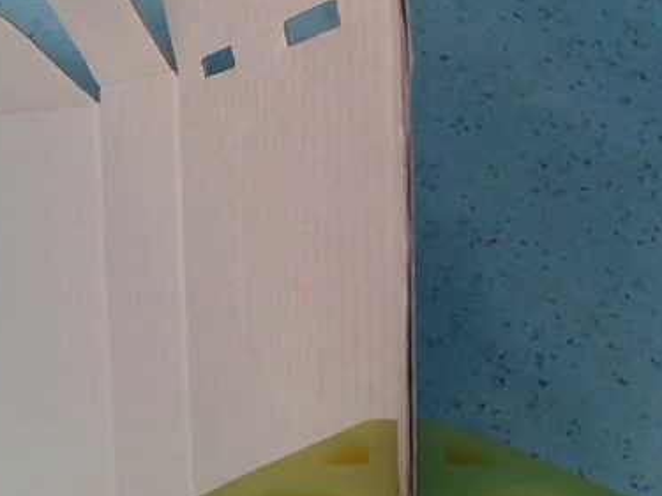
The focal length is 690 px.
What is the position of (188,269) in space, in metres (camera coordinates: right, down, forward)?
(-0.035, 0.005, 0.175)

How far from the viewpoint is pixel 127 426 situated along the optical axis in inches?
7.99

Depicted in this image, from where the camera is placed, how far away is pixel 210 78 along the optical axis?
15.6 centimetres

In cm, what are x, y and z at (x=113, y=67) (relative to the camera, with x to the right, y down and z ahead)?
(-5.8, -4.8, 18.7)

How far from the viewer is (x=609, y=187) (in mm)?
242

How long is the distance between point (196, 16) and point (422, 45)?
0.137 m

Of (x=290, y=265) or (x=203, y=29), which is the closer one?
(x=290, y=265)

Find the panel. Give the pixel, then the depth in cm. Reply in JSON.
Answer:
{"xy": [239, 281], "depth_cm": 15.1}

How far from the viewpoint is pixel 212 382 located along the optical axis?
0.542 ft

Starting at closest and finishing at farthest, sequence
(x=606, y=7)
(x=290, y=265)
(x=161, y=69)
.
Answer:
(x=290, y=265) → (x=161, y=69) → (x=606, y=7)

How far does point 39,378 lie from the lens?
0.226 m

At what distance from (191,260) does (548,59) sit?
0.164m

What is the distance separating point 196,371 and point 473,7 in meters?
0.183

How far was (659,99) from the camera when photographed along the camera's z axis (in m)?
0.244

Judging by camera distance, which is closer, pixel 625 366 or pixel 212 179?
pixel 212 179

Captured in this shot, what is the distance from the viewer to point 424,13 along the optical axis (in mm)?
275

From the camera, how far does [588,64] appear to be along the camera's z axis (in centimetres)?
25.3

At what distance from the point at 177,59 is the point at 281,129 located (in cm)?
5.3
